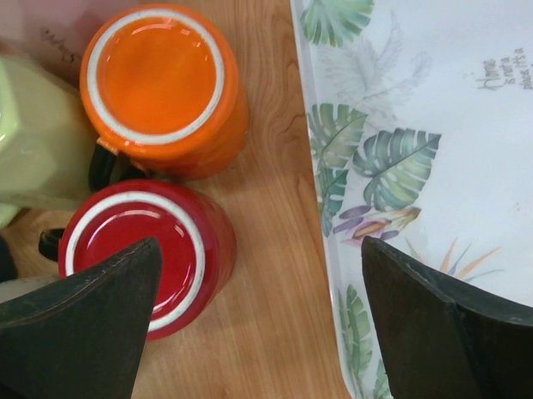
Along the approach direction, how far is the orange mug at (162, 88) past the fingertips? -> around 3.3 inches
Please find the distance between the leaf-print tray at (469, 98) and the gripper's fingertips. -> around 8.4 inches
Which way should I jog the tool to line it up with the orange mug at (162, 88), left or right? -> left
